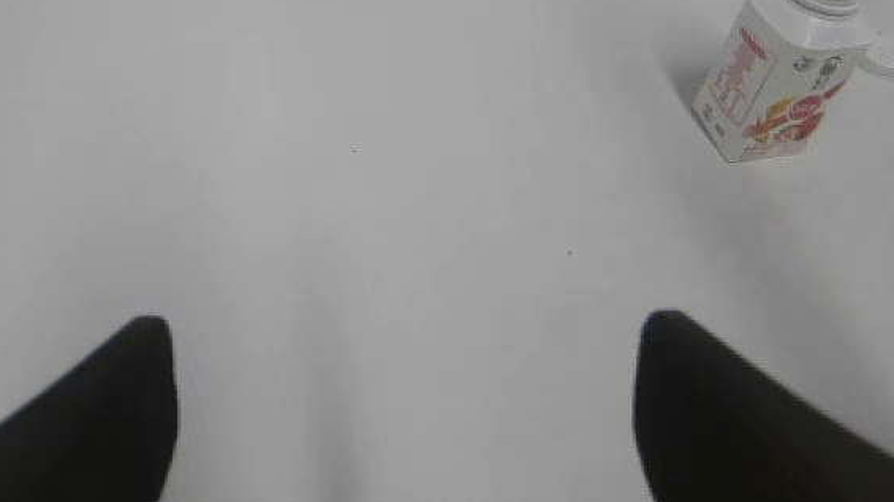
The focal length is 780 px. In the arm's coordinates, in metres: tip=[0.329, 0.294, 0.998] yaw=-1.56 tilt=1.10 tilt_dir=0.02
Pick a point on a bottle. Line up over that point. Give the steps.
Bottle: pixel (801, 37)
Where the gripper would land: below the picture
Error right in the picture ≈ 0.198 m
Error up in the picture ≈ 0.243 m
Picture right, in the arm's axes = (cos(yaw), sin(yaw)) = (cos(-1.56), sin(-1.56)) = (0.011, -1.000)
Picture up, in the arm's axes = (-sin(yaw), cos(yaw)) = (1.000, 0.011)
Move = error right × picture right + error up × picture up = 0.198 × (0.011, -1.000) + 0.243 × (1.000, 0.011) = (0.245, -0.195) m
Goal = tip + move = (0.329, 0.294) + (0.245, -0.195) = (0.574, 0.099) m
Distance to move = √(0.245² + (-0.195)²) = 0.313 m
Already lined up (within 0.02 m)? 0.313 ≥ 0.02, so no
